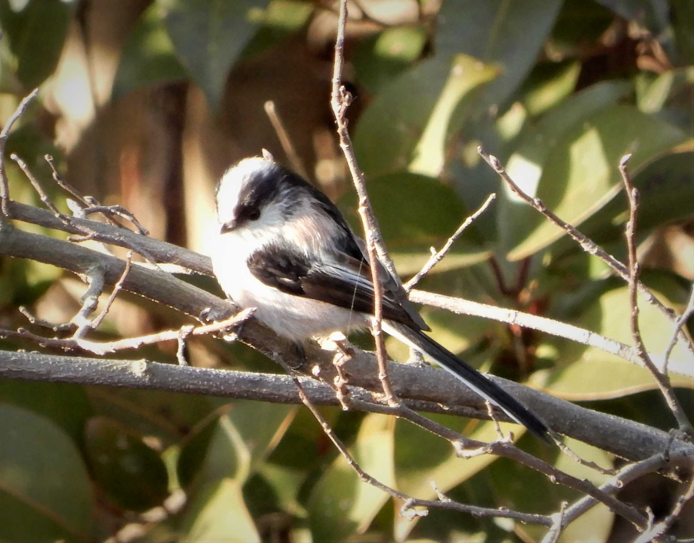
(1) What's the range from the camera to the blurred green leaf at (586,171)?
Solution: 380 millimetres.
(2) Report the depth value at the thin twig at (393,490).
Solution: 287 millimetres.
